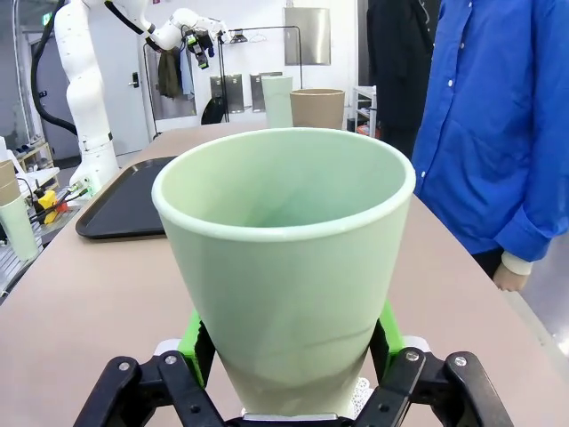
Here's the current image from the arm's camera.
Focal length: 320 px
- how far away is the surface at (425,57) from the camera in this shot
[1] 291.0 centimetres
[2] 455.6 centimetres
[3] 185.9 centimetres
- 3
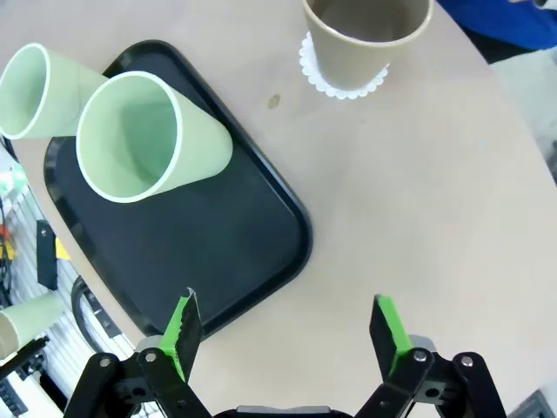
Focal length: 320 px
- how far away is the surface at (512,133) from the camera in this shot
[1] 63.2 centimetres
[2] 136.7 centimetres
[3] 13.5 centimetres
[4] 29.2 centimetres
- 4
